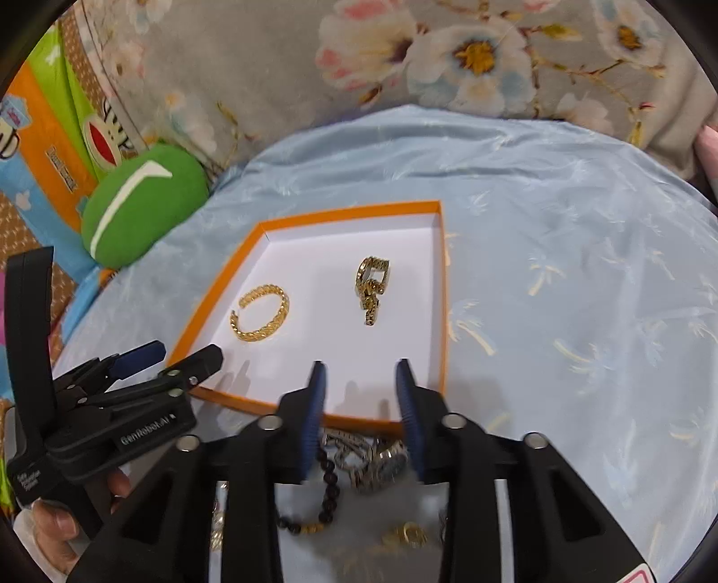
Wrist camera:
How far from the surface at (578, 186) is the surface at (364, 435)?
Answer:
~14.2 inches.
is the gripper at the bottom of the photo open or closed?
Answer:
the gripper is open, with a clear gap between its two jaws.
Is the spot at pixel (381, 463) farther from the camera than the surface at (578, 186)?
Answer:
No.
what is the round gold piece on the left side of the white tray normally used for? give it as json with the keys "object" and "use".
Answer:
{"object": "gold bracelet", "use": "worn around the wrist as jewelry"}
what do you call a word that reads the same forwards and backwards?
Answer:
it's called a palindrome.
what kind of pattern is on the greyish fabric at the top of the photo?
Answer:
it has a print of large flowers with stems and leaves.
